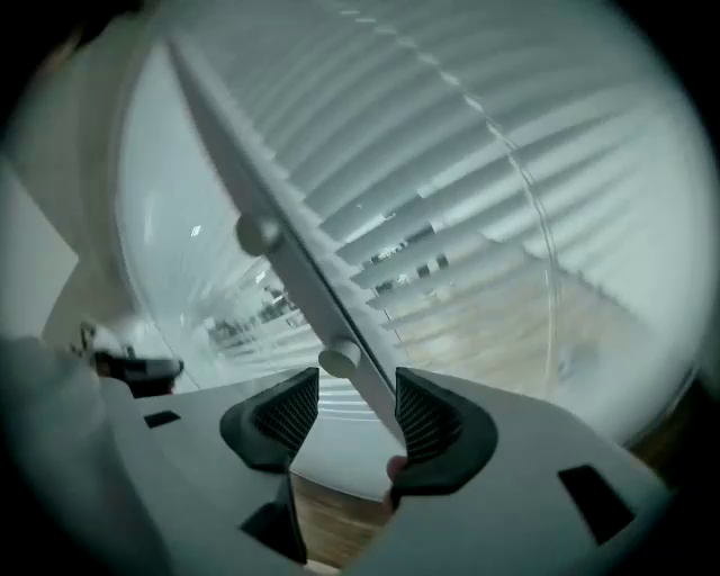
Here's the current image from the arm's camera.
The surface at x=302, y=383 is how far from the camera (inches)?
3.0 in
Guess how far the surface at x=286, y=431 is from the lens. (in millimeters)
58 mm
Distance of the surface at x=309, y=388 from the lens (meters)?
0.084 m
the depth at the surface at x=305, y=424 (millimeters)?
75 mm
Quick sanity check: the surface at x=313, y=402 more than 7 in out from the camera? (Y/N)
N
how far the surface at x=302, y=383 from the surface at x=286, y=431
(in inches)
1.0 in
